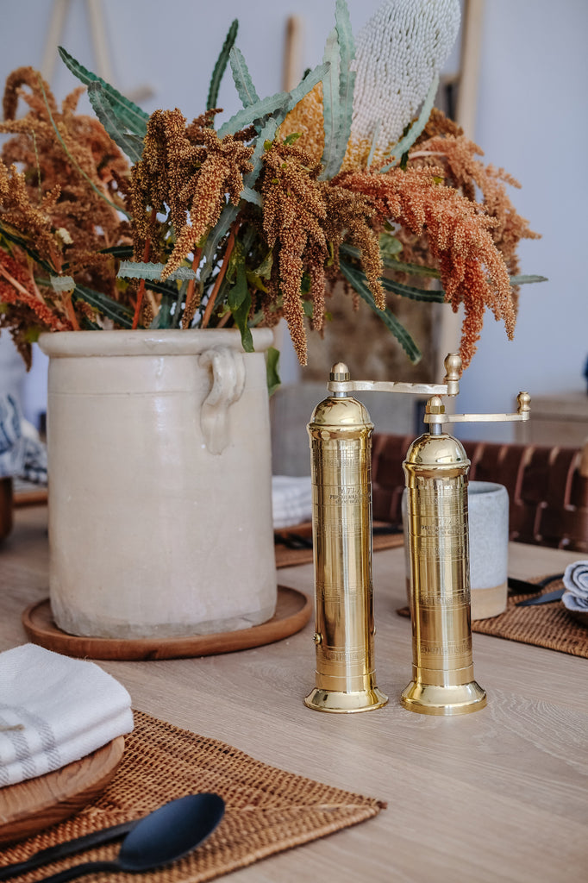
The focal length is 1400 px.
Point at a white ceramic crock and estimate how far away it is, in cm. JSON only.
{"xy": [158, 482], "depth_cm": 107.4}
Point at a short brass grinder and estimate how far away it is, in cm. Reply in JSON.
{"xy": [441, 577], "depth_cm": 93.3}
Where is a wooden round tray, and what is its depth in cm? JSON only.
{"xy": [171, 647], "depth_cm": 107.8}
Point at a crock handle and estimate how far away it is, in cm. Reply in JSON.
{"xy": [221, 395], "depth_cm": 106.0}
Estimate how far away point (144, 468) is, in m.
1.072
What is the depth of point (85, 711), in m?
0.857
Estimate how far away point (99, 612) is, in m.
1.094
